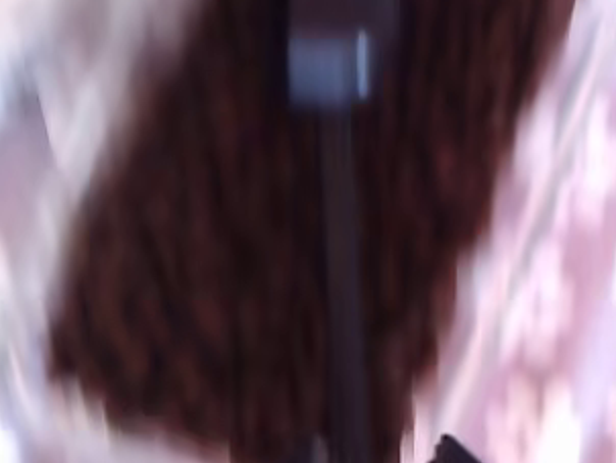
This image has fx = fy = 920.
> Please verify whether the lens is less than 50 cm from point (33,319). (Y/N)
Y
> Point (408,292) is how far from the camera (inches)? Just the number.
9.9
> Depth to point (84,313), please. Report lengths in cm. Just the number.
24.5
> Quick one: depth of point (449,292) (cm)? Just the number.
24.8
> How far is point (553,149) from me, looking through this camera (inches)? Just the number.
11.5
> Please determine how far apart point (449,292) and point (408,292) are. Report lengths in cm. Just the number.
1.1
